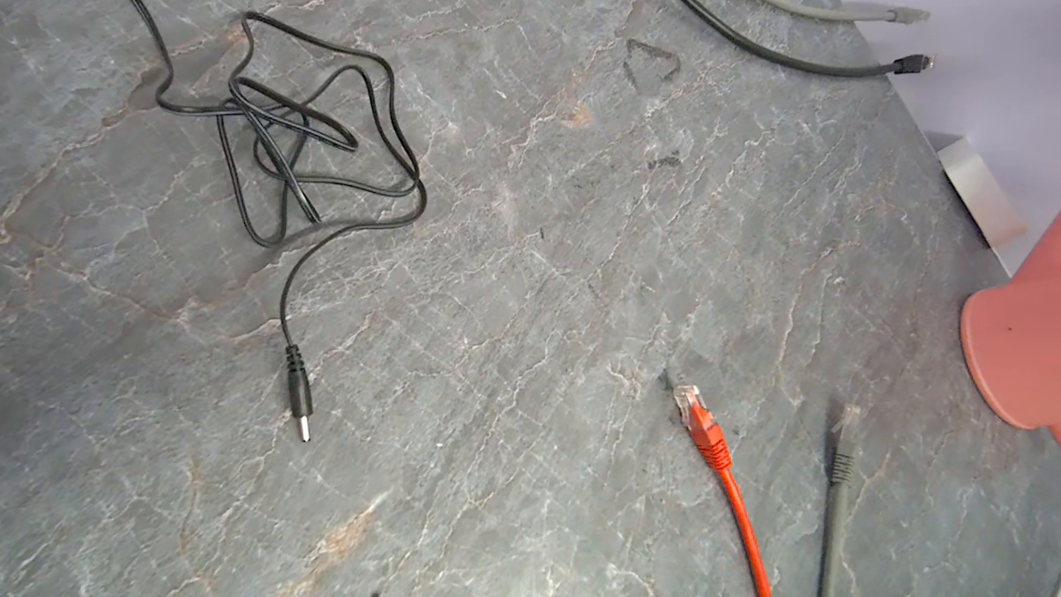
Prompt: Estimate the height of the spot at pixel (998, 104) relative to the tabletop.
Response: about 1.7 centimeters

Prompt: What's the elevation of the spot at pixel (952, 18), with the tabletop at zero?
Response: about 2.2 centimeters

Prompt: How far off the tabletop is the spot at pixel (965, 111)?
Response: about 0.0 centimeters

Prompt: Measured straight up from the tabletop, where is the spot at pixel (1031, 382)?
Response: about 2.9 centimeters

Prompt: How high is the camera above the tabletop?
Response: about 24.5 centimeters

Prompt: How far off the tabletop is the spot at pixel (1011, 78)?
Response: about 3.2 centimeters

